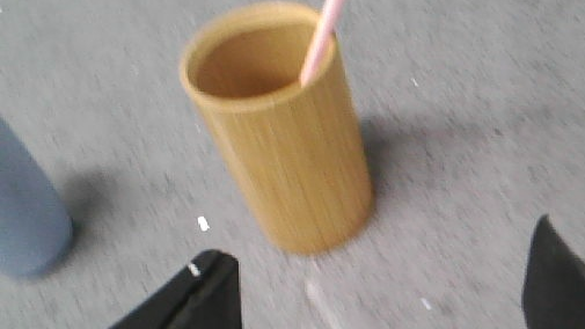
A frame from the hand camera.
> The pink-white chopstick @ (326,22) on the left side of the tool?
yes
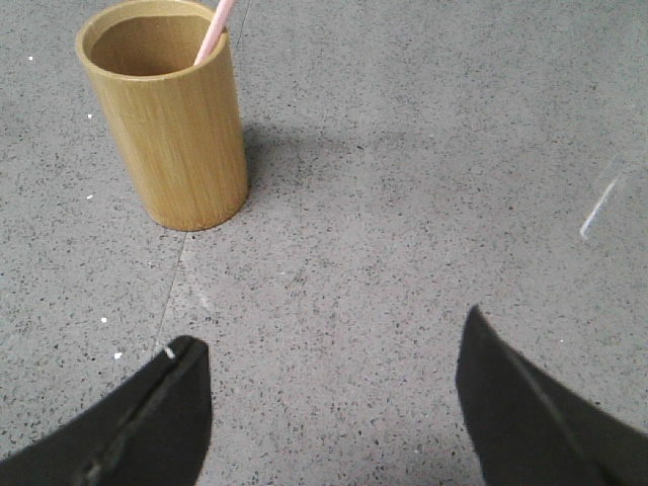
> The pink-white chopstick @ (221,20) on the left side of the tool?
yes
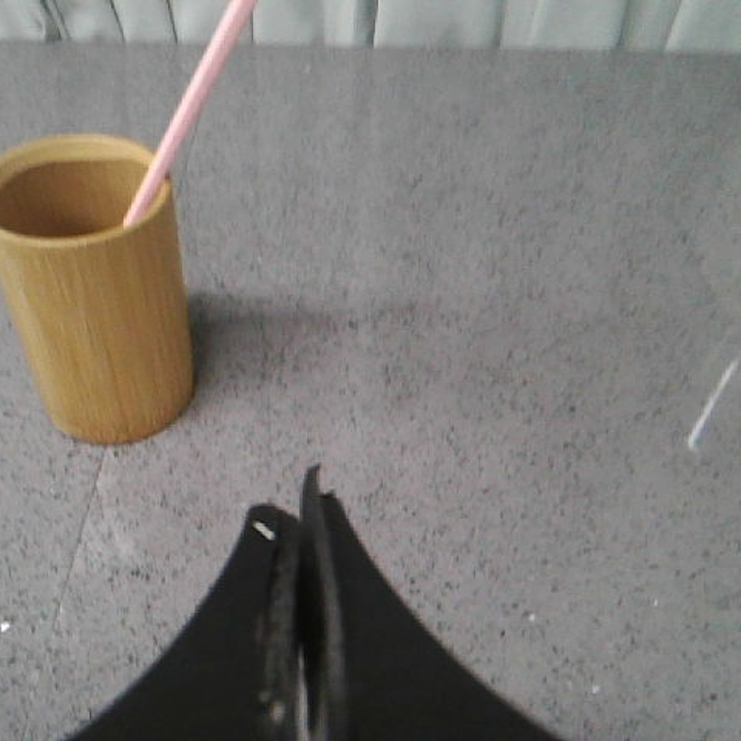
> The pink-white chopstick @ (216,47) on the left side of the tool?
yes
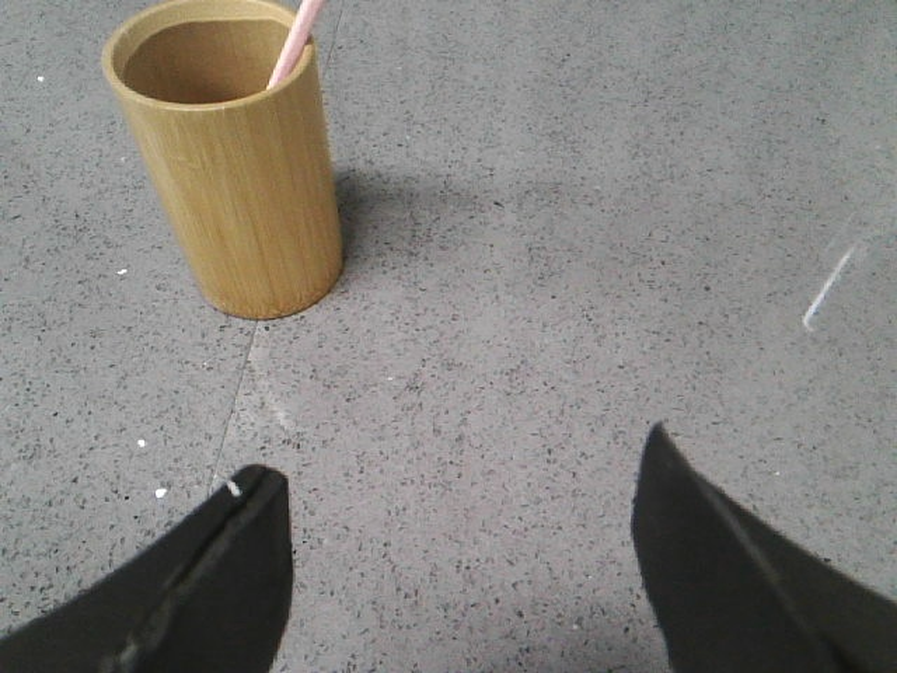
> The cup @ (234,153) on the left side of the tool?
yes
